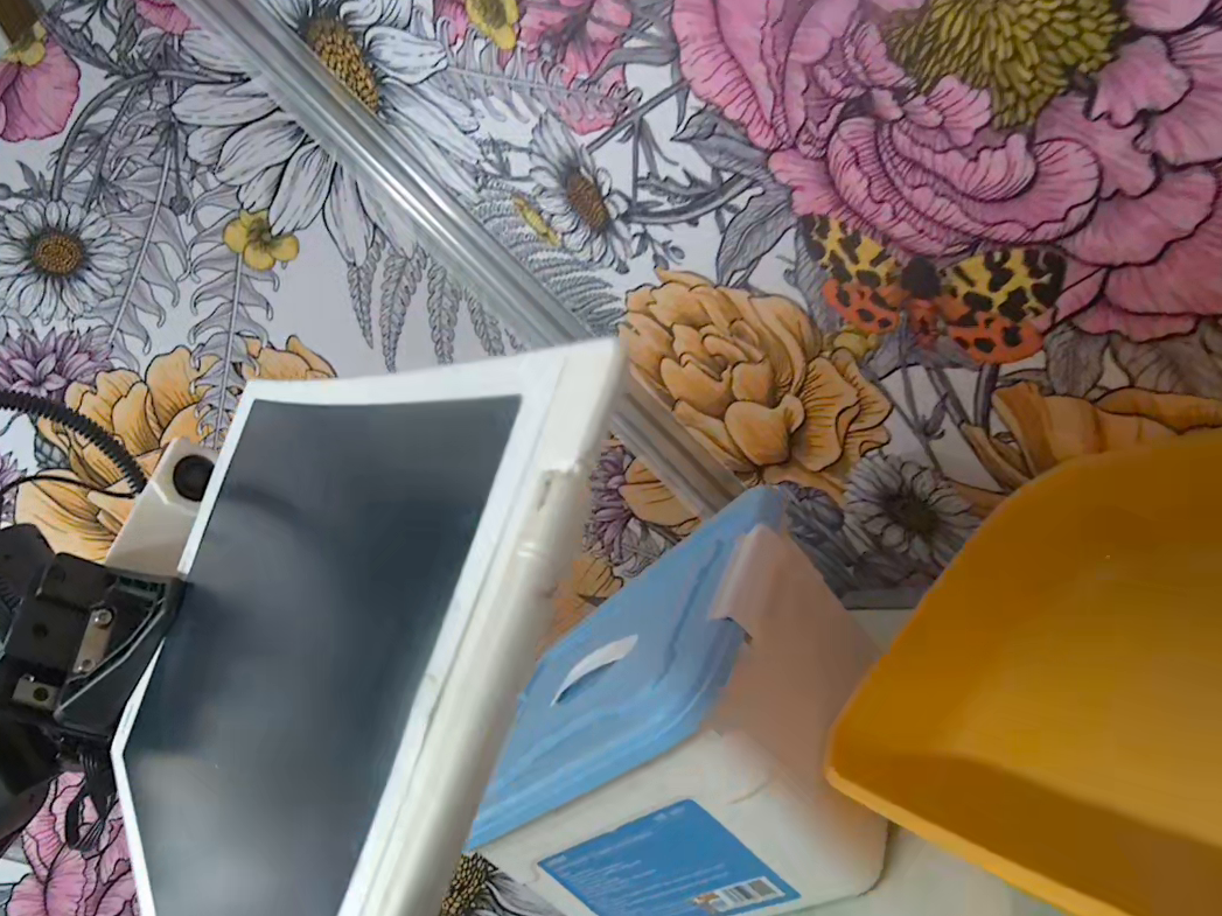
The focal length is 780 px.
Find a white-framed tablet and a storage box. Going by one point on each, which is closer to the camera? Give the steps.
White-framed tablet: pixel (396, 496), depth: about 16.5 cm
Storage box: pixel (669, 817), depth: about 51.2 cm
Compare the depths: 16.5 < 51.2
Closer to the camera: white-framed tablet
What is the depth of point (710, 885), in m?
0.542
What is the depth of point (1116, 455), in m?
0.444
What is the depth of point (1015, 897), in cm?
40.3
